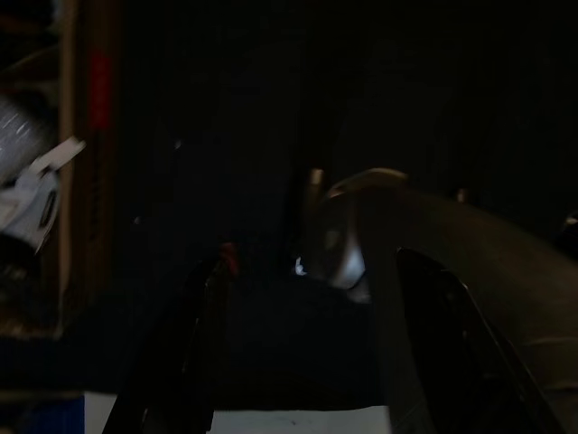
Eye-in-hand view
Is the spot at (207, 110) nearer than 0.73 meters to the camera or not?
yep
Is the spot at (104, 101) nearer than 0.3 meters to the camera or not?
nope
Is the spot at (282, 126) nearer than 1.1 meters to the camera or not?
yep
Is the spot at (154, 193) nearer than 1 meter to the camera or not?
yep
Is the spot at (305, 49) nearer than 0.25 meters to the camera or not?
nope
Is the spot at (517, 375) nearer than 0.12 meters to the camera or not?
yep
